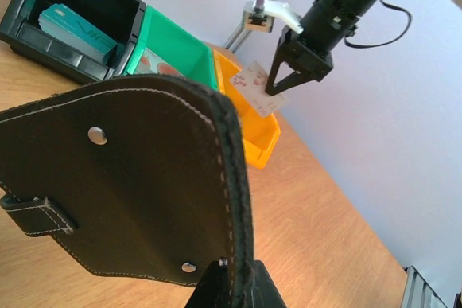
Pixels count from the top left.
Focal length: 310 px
**Question:** How far is the yellow tray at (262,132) laterally from where the fingertips are, in cm? Format: JSON Positive means right.
**Answer:** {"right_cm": 3.9}

**Question:** What is the forward (approach-axis) distance from the jaw tips to the yellow tray, in cm? Format: JSON
**Answer:** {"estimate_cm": 41.7}

